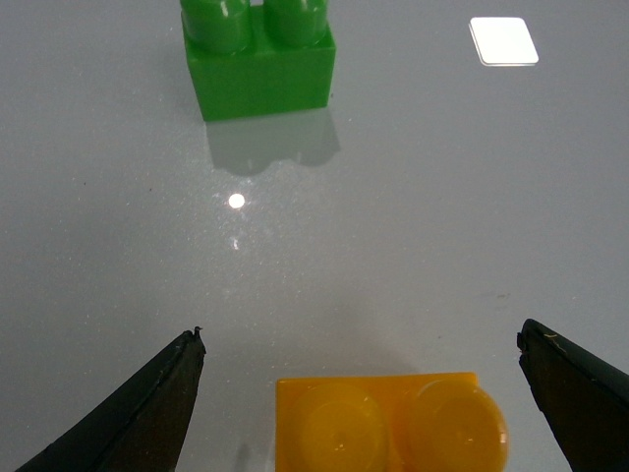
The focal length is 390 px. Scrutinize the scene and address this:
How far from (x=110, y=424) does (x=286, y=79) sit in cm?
15.3

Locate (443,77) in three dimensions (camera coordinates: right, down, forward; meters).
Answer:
(0.073, -0.094, 0.222)

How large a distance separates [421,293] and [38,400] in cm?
15.5

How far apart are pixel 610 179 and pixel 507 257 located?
8.1 cm

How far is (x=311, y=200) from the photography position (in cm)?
18.4

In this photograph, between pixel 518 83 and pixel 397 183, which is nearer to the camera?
pixel 397 183

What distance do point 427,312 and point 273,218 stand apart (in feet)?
0.26

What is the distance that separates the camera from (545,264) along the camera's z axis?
18.2cm

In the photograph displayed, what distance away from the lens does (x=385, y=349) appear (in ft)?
0.53

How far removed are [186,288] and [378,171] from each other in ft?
0.34

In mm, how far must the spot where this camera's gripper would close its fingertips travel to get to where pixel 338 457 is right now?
31

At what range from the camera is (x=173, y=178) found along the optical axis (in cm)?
18.2

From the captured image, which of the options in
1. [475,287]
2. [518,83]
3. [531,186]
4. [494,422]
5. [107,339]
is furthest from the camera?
[518,83]

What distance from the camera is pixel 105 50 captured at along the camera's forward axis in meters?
0.21

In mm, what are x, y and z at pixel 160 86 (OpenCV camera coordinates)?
(-80, -81, 203)

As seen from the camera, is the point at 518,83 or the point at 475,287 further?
the point at 518,83

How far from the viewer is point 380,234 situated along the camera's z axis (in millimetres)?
180

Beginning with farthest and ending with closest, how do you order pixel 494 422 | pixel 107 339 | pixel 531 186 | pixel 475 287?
pixel 531 186 → pixel 475 287 → pixel 107 339 → pixel 494 422

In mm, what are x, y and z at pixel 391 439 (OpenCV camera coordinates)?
(20, 53, 104)

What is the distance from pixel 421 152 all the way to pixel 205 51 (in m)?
0.11

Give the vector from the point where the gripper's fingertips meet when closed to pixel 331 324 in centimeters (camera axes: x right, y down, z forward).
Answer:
(-0.2, 1.3, 6.0)

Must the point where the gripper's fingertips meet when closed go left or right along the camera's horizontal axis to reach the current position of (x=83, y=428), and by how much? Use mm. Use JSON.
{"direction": "left", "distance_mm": 49}

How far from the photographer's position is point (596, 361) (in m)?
0.08

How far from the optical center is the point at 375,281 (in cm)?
17.1

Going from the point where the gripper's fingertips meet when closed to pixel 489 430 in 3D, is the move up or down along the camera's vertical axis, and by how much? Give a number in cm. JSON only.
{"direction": "down", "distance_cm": 2.6}

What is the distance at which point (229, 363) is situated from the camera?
15.3 centimetres
